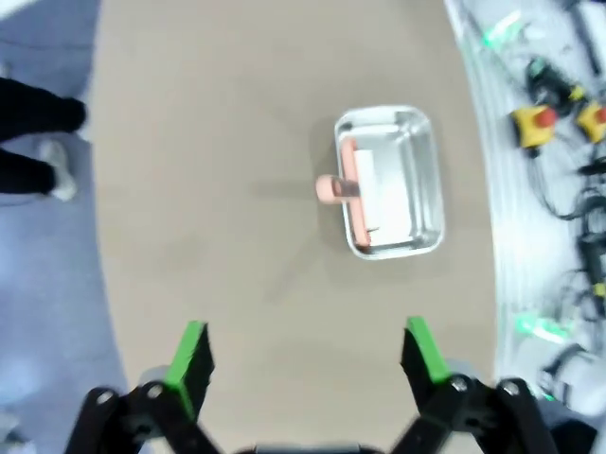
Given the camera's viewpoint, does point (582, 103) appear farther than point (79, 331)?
No

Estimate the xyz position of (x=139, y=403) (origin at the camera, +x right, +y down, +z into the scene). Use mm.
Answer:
(-50, 52, 88)

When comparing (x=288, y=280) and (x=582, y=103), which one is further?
(x=582, y=103)

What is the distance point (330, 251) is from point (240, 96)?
0.250m

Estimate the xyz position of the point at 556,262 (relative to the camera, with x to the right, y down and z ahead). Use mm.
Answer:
(583, 70, 637)

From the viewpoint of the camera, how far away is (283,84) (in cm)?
45.7

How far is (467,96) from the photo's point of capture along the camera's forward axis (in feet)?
1.538

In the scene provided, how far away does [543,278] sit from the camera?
2.089 feet

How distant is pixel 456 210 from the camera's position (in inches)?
18.63

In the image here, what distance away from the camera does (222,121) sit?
17.88 inches

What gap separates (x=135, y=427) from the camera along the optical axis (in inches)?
3.42

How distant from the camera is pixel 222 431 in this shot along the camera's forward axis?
1.539 ft

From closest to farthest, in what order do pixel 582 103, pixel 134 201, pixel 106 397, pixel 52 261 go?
pixel 106 397
pixel 134 201
pixel 582 103
pixel 52 261

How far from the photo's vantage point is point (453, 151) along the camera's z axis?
0.470 m

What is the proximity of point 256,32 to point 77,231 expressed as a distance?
48.93 inches

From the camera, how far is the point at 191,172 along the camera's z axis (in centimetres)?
45.4

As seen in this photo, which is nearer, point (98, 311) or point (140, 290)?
point (140, 290)

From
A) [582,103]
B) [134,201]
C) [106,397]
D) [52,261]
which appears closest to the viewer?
[106,397]

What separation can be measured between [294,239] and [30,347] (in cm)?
166.8

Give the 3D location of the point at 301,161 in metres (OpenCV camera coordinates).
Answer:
(-0.001, -0.096, 0.461)

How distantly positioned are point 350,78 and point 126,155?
0.344m

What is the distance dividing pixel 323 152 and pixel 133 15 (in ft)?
1.306

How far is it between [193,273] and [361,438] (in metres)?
0.370
